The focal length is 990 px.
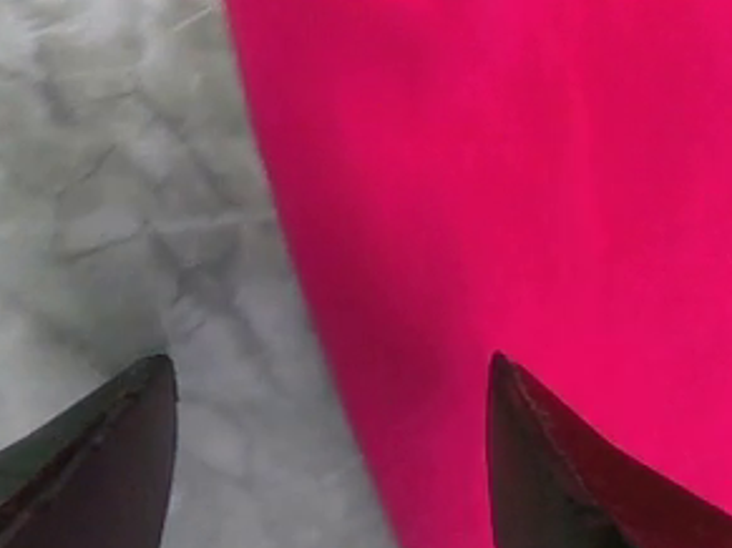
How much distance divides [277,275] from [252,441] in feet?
0.10

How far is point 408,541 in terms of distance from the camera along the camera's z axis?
0.18 meters

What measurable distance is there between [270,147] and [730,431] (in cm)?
11.0

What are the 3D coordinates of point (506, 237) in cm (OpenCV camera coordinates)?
(2.2, -0.6, 15.6)

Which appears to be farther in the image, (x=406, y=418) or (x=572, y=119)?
(x=406, y=418)

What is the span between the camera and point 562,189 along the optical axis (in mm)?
155

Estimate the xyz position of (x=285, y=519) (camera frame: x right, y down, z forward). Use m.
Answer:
(-0.014, 0.043, 0.173)

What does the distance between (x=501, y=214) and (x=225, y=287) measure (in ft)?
0.14

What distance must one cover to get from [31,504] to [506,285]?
90mm

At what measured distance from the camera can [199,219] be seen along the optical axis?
14.1cm

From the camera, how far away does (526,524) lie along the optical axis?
0.351ft

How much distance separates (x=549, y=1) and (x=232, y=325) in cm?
6.6

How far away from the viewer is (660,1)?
0.14 m

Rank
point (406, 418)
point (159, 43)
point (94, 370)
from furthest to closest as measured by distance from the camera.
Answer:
1. point (406, 418)
2. point (94, 370)
3. point (159, 43)

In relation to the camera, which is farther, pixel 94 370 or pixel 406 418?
pixel 406 418

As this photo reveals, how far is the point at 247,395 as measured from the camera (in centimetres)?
15.8

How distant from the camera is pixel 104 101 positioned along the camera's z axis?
0.13 metres

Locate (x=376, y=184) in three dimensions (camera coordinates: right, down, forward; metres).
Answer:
(0.001, -0.013, 0.146)

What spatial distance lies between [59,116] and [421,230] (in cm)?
5.5

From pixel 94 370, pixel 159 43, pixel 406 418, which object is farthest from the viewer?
pixel 406 418

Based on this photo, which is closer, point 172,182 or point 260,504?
point 172,182

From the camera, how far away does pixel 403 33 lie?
13.2cm

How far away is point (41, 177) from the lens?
13.1 centimetres
